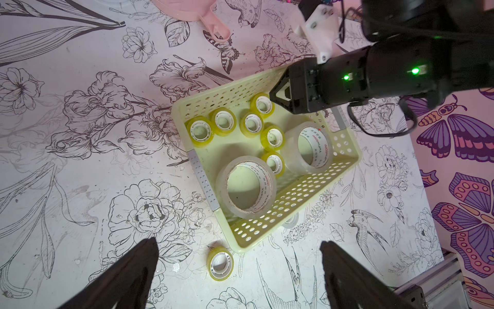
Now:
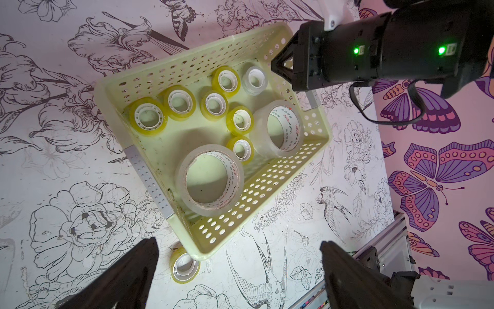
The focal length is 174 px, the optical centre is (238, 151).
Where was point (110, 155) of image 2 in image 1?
[168, 160]
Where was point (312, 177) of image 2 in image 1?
[343, 198]
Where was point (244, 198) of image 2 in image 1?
[275, 207]
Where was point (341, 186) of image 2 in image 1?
[375, 211]
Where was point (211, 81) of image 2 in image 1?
[250, 105]
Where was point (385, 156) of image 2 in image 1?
[426, 185]
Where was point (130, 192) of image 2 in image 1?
[180, 191]
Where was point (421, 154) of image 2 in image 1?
[470, 184]
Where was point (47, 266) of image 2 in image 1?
[116, 244]
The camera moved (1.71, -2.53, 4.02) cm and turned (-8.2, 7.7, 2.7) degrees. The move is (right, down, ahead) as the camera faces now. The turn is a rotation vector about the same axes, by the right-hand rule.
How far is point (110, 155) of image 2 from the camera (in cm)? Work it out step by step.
Same point in image 1: (168, 160)
Lens distortion: small
Corrected for the turn = (168, 160) rotated by (8.2, -7.7, -2.7) degrees = (139, 139)
Shift in x = 139 - 110 = 29 px
Pixels from centre = 139 - 238 = -99 px
Depth = (focal length * move right - pixels from centre * move ahead) / shift = (174 * 1.71 - (-99) * 4.02) / 29 = (297.54 - (-397.98)) / 29 = 695.52 / 29 = 24.0 cm
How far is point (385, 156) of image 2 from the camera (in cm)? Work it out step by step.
Same point in image 1: (426, 185)
Lens distortion: small
Corrected for the turn = (426, 185) rotated by (8.2, -7.7, -2.7) degrees = (380, 150)
Shift in y = 150 - 156 = -6 px, too small to triangulate
Depth by eye ≈ 59.7 cm
